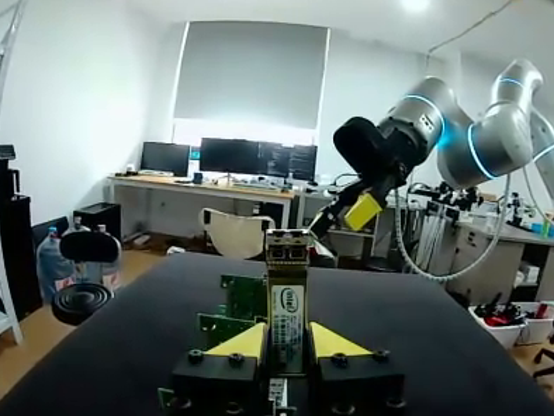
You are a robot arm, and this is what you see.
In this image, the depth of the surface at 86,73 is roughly 6.5 feet.
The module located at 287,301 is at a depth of 0.4 feet.
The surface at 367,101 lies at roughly 9.6 feet from the camera.
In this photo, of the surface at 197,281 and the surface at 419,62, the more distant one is the surface at 419,62.
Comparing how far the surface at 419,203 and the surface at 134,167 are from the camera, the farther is the surface at 134,167.
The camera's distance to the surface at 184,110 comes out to 10.2 feet.
